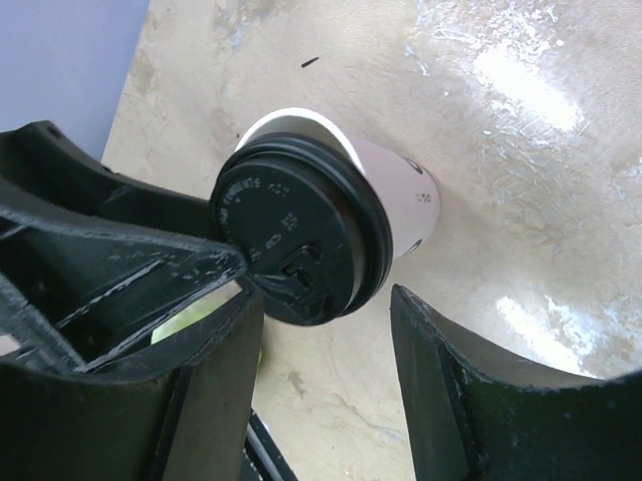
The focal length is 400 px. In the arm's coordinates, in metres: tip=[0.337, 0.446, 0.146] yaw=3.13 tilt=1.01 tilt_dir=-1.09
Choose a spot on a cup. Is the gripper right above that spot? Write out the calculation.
Cup: pixel (322, 205)
Where the gripper would land: (345, 289)
Gap right in the image ≈ -0.001 m
Gap up in the image ≈ 0.034 m
Image right, in the arm's axes = (cos(yaw), sin(yaw)) = (cos(3.13), sin(3.13)) = (-1.000, 0.012)
Image up, in the arm's axes = (-sin(yaw), cos(yaw)) = (-0.012, -1.000)
Move = gap right × image right + gap up × image up = -0.001 × (-1.000, 0.012) + 0.034 × (-0.012, -1.000) = (0.001, -0.034) m
Goal = tip + move = (0.337, 0.446) + (0.001, -0.034) = (0.338, 0.412) m
Distance to move = √(0.001² + (-0.034)²) = 0.034 m
Lined up (within 0.02 m)? 0.034 ≥ 0.02, so no
